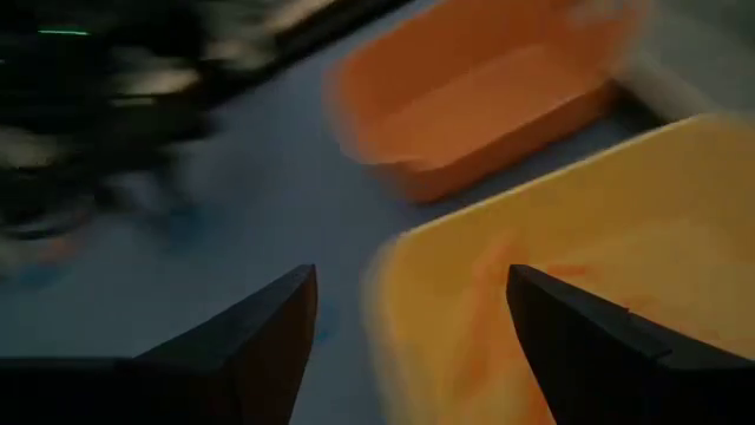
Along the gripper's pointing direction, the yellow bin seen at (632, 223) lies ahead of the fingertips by 0.12m.
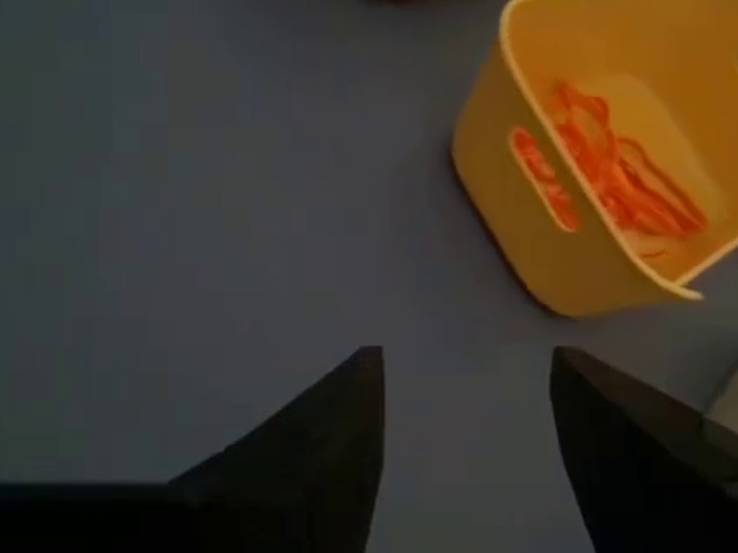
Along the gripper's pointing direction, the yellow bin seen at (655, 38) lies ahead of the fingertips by 0.27m.
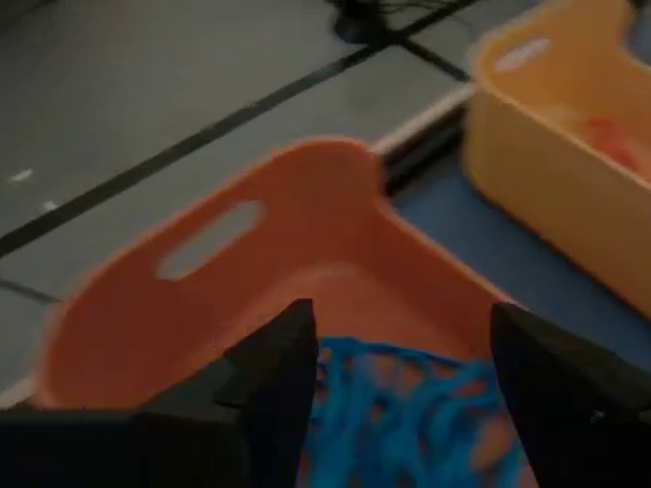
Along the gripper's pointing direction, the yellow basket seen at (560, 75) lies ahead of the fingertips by 0.23m.
